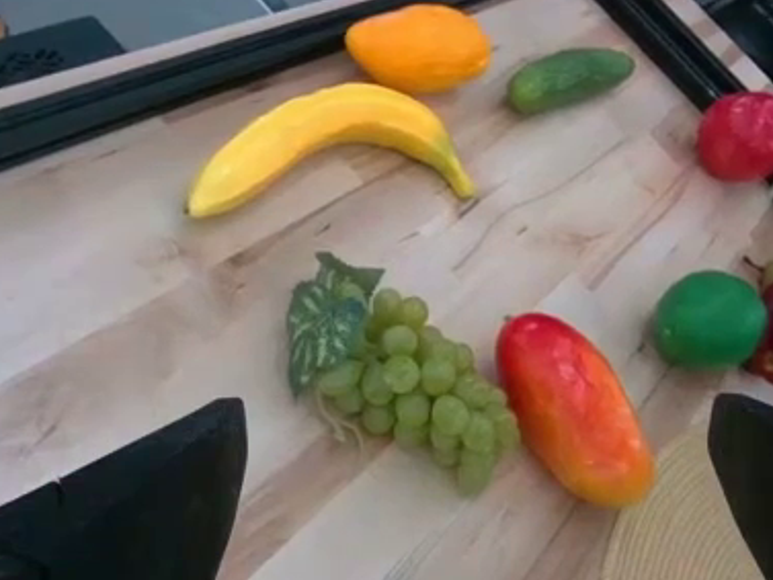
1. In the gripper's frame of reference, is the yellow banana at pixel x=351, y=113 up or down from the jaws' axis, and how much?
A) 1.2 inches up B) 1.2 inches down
A
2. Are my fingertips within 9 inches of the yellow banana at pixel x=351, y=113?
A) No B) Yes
A
